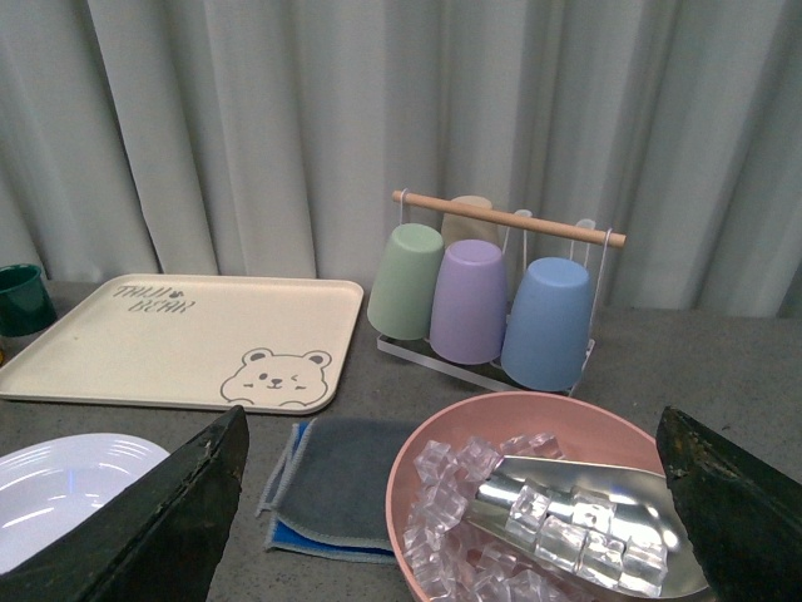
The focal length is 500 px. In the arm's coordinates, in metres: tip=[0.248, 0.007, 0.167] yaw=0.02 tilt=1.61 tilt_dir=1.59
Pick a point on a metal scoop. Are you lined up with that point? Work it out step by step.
Metal scoop: at (592, 477)
Going straight down, the gripper lands: below the picture
Offset right in the picture ~ 0.109 m
Offset up in the picture ~ 0.154 m
Picture right, in the arm's axes = (cos(yaw), sin(yaw)) = (cos(0.02), sin(0.02)) = (1.000, 0.020)
Picture up, in the arm's axes = (-sin(yaw), cos(yaw)) = (-0.020, 1.000)
Move = offset right * picture right + offset up * picture up = 0.109 * (1.000, 0.020) + 0.154 * (-0.020, 1.000) = (0.106, 0.156) m
Target = tip + move = (0.248, 0.007) + (0.106, 0.156) = (0.354, 0.163) m
Distance to move = sqrt(0.106**2 + 0.156**2) = 0.189 m
Lined up (within 0.02 m)? 0.189 >= 0.02, so no
